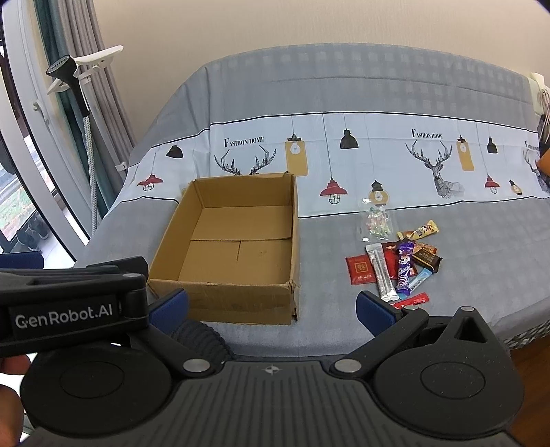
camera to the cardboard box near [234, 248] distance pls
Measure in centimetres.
It's 62.6 cm away.
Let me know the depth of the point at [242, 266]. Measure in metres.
Looks like 0.582 m.
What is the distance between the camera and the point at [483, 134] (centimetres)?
Estimated at 68.5 cm.
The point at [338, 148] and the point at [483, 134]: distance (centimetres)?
Looks like 61.1 cm.
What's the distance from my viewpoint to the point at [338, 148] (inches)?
Looks like 29.0 in.
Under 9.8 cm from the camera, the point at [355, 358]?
yes
